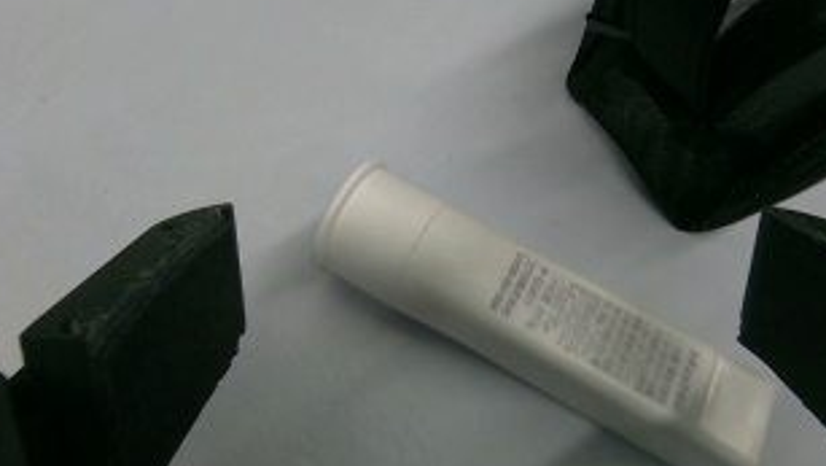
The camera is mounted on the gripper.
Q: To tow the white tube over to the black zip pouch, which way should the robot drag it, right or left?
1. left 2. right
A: 2.
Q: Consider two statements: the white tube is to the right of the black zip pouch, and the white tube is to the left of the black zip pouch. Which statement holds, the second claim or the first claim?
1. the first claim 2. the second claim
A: 2.
